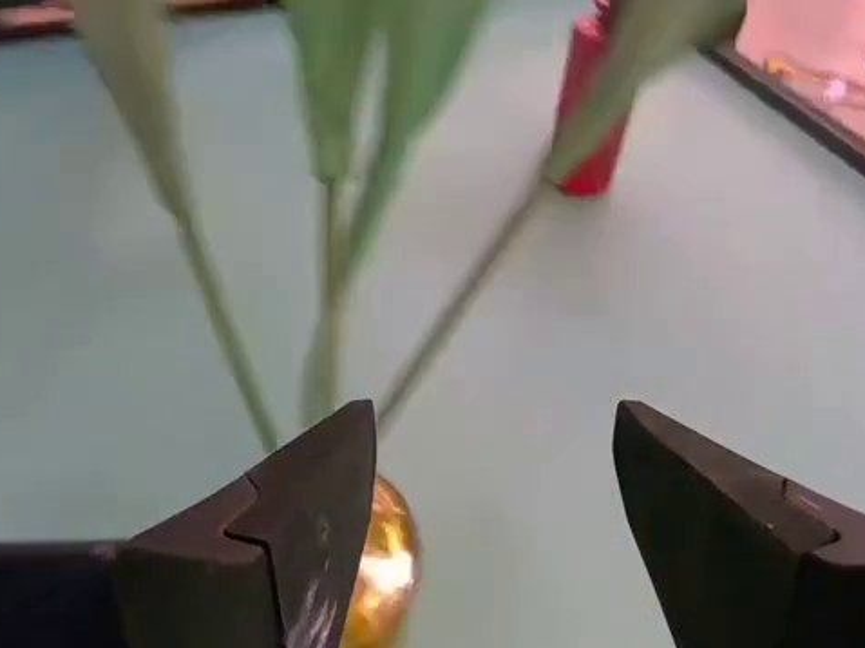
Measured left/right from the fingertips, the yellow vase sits 0.027 meters left.
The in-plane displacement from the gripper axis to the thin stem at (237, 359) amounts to 0.132 meters left and 0.079 meters down.
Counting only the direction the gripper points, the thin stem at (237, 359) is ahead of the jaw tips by 0.214 meters.
